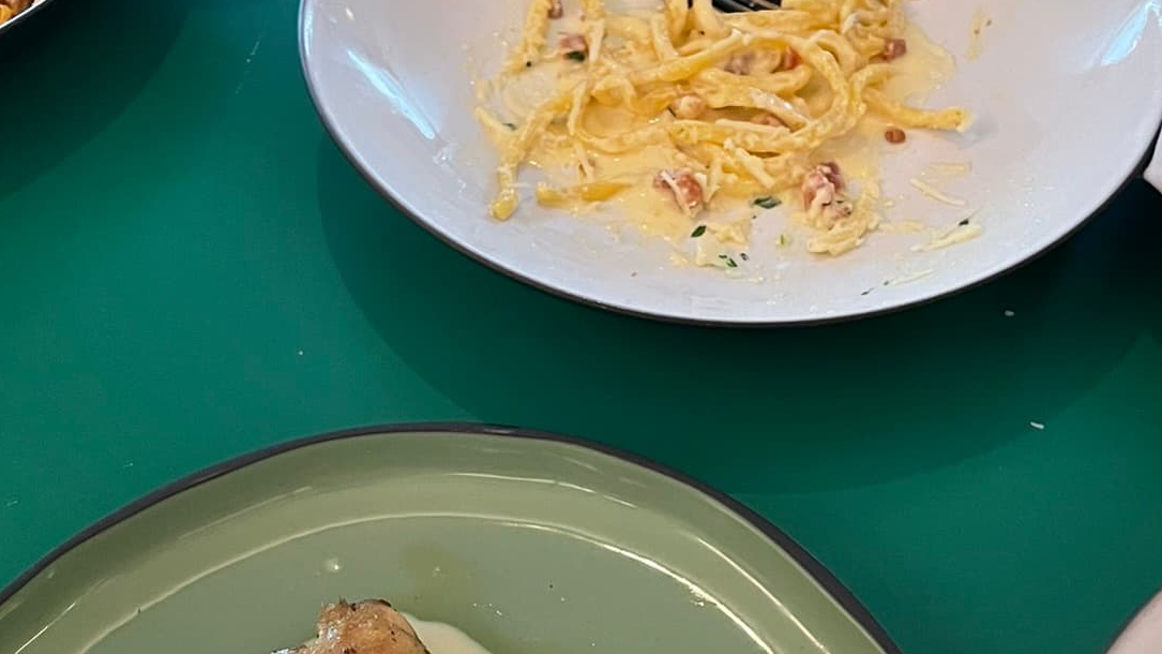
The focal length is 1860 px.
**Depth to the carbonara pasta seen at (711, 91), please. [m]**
0.555 m

